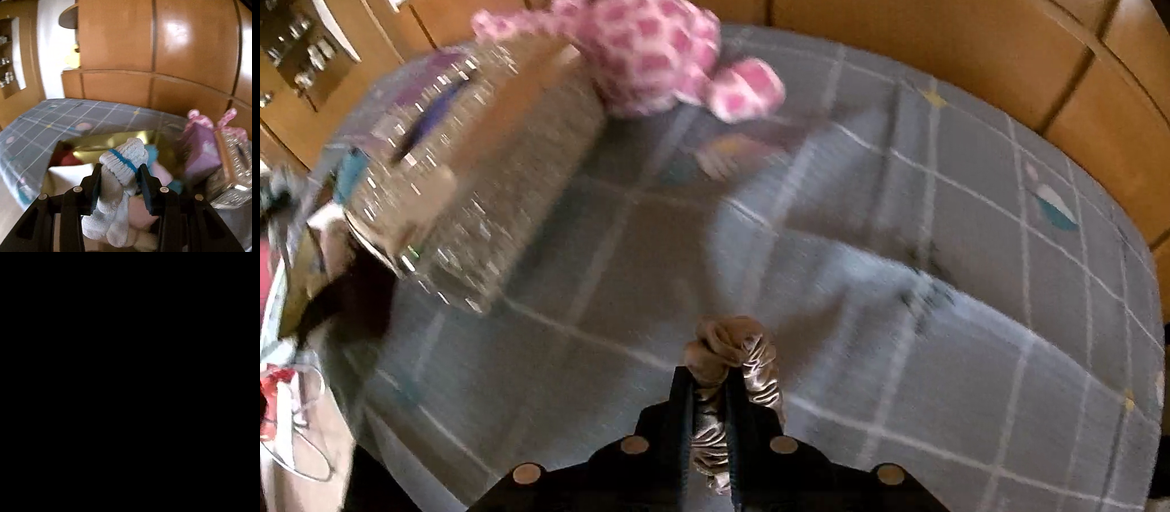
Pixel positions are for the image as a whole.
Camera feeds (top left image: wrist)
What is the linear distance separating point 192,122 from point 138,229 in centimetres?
29.4

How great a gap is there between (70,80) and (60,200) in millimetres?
752

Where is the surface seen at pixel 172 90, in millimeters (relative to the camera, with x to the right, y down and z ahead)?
(207, -158, 480)

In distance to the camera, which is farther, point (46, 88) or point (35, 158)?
point (46, 88)

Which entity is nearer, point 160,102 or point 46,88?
point 160,102

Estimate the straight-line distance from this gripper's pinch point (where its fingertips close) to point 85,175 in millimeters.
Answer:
149

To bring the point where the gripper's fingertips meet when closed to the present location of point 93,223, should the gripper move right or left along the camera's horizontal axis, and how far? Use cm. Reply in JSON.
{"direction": "left", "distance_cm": 2.3}

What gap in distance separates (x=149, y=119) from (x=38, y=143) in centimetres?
43.1

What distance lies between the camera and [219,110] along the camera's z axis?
0.43 meters

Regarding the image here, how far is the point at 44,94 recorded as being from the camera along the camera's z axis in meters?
1.55

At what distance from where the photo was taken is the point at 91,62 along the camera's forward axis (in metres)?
0.54

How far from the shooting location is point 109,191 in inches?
3.64

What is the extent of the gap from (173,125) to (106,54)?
0.44 meters

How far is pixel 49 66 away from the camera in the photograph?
1.23m

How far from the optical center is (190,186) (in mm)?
178

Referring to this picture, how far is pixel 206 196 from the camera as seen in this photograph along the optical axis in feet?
0.56

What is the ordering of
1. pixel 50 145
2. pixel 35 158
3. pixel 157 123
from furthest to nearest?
1. pixel 157 123
2. pixel 50 145
3. pixel 35 158

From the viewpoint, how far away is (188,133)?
0.27 meters

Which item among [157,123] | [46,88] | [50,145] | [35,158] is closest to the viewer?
[35,158]

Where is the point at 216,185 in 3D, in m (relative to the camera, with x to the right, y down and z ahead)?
(0.176, 0.108, 0.158)

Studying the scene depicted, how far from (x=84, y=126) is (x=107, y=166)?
352mm

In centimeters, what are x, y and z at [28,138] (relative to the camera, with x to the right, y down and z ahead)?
(-39.6, 4.1, 36.1)

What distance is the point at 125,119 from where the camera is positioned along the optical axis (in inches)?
17.96

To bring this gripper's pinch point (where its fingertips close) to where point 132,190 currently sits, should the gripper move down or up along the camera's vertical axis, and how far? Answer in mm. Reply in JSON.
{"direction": "down", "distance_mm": 22}

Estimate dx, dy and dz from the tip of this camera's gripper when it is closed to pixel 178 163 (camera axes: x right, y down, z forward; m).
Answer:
(0.118, 0.032, 0.095)

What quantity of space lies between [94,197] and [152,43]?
533 mm

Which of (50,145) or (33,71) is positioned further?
(33,71)
